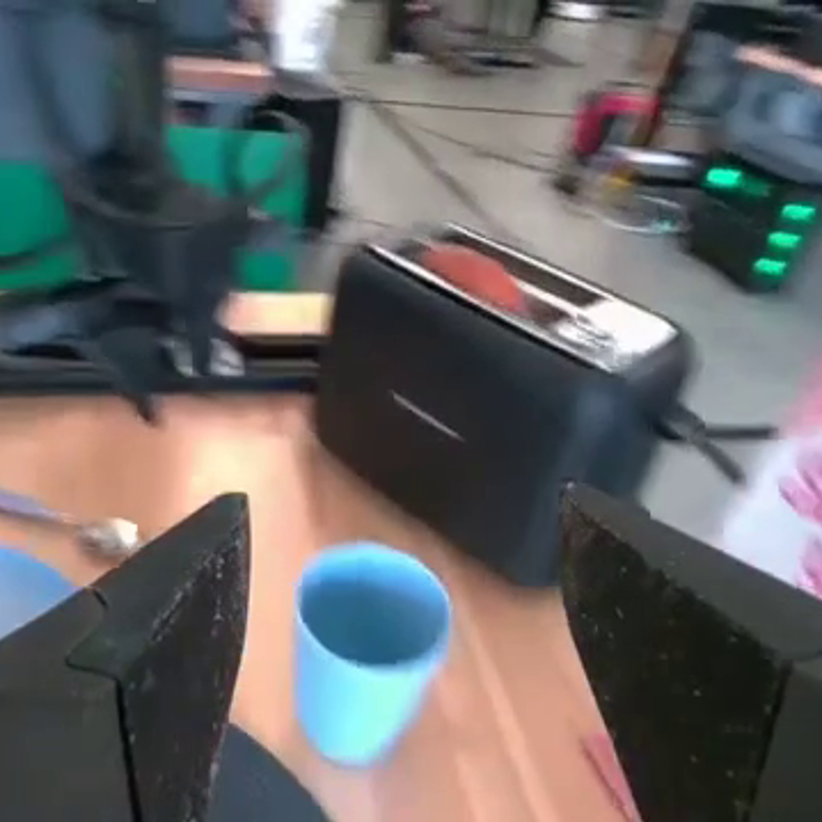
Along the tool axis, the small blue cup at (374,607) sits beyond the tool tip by 9.3 inches.
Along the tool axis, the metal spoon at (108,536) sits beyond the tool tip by 13.6 inches.
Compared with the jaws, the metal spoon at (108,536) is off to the left.
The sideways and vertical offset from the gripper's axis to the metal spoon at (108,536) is 6.0 inches left and 8.1 inches down.
